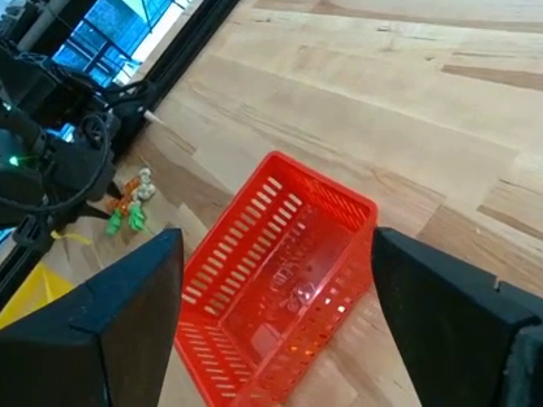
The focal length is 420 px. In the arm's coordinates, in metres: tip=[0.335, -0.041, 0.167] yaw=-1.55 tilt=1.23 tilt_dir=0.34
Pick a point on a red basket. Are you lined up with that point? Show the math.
Red basket: at (278, 275)
Going straight down, the gripper lands at: (497, 392)
Gap right in the picture: about -0.121 m
Gap up in the picture: about 0.106 m
Picture right, in the arm's axes = (cos(yaw), sin(yaw)) = (cos(-1.55), sin(-1.55)) = (0.021, -1.000)
Picture up, in the arm's axes = (-sin(yaw), cos(yaw)) = (1.000, 0.021)
Move = gap right * picture right + gap up * picture up = -0.121 * (0.021, -1.000) + 0.106 * (1.000, 0.021) = (0.103, 0.123) m
Target = tip + move = (0.335, -0.041) + (0.103, 0.123) = (0.438, 0.082) m
Length of the move = sqrt(0.103^2 + 0.123^2) = 0.160 m
Lined up (within 0.02 m)? 0.160 >= 0.02, so no
